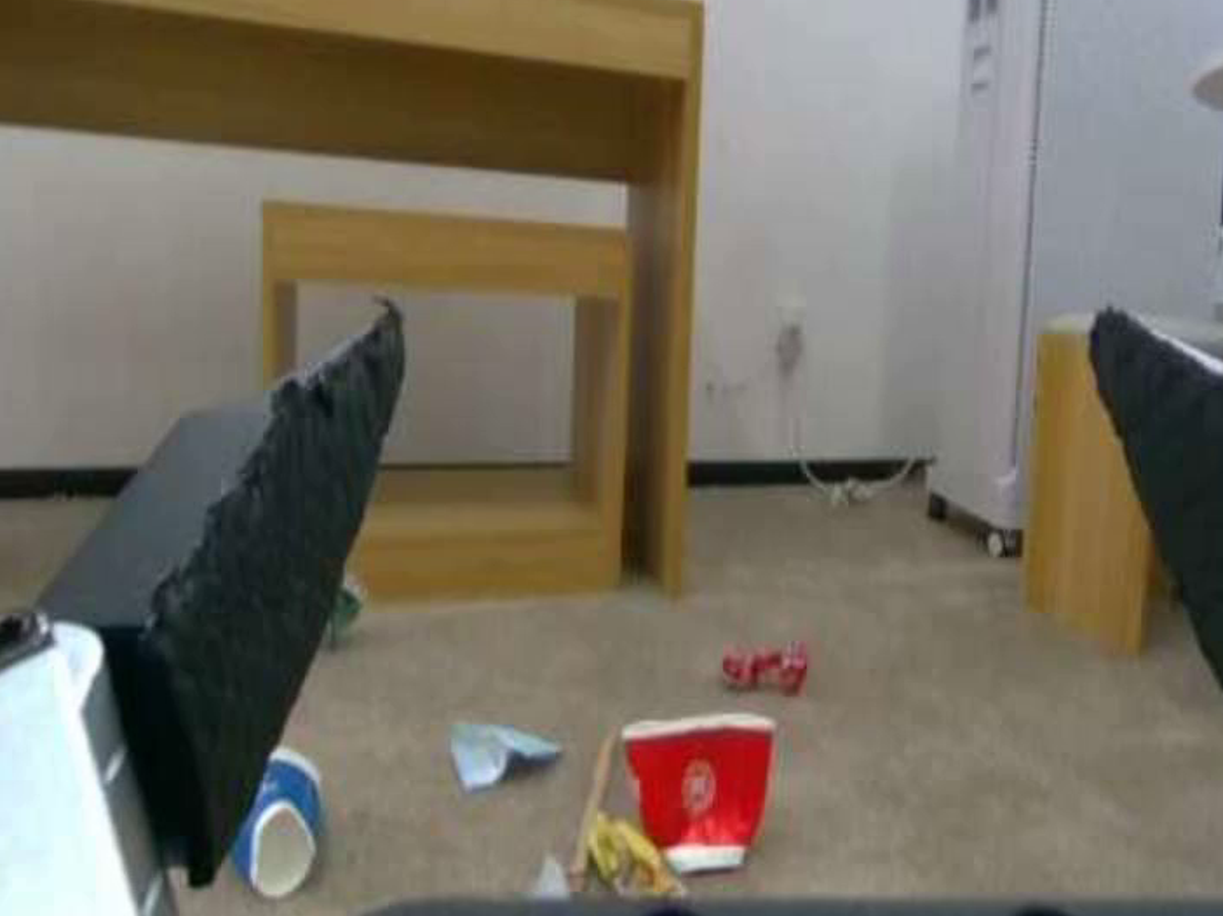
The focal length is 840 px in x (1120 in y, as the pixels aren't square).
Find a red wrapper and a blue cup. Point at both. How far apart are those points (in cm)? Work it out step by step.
Red wrapper: at (695, 768), depth ~ 84.9 cm
Blue cup: at (277, 841), depth ~ 75.8 cm
Offset in the image plane ~ 38.4 cm
Depth offset = 84.9 - 75.8 = 9.1 cm
Straight-line distance = sqrt(offset in the image plane**2 + depth offset**2) = sqrt(38.4**2 + 9.1**2) = 39.5 cm
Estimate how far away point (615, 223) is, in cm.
211.0
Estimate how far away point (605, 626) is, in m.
1.338
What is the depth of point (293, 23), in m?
1.242
